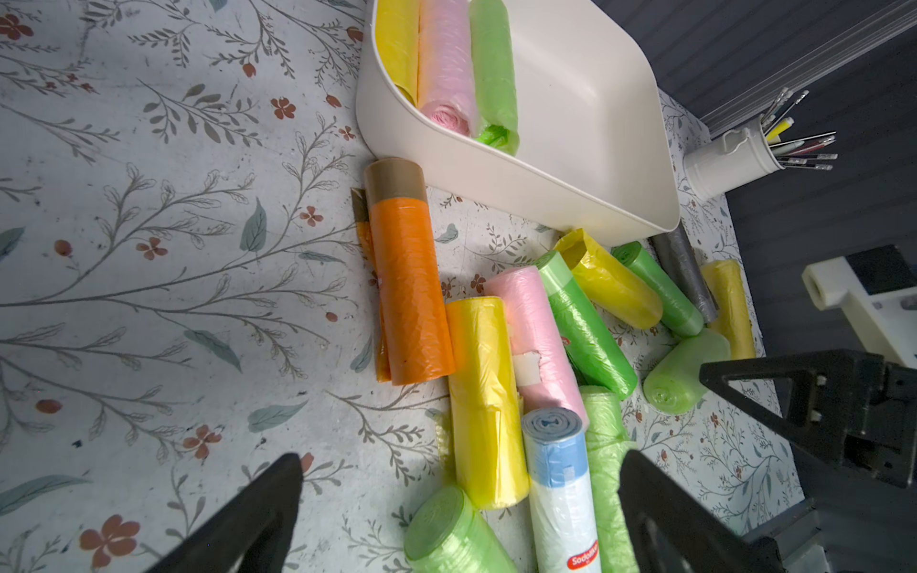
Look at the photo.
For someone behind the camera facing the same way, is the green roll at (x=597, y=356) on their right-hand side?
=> Yes.
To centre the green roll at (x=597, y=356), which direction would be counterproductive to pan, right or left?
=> Left.
